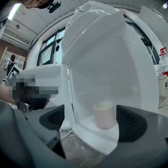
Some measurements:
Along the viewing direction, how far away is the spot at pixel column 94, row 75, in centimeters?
28.2 centimeters
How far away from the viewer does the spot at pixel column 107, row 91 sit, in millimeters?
274 millimeters
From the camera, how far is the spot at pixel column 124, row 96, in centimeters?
21.5 centimeters
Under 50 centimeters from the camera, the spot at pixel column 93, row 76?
Yes
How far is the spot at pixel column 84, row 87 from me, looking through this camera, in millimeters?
261 millimeters
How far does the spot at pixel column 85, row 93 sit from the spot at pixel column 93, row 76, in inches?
4.2 inches
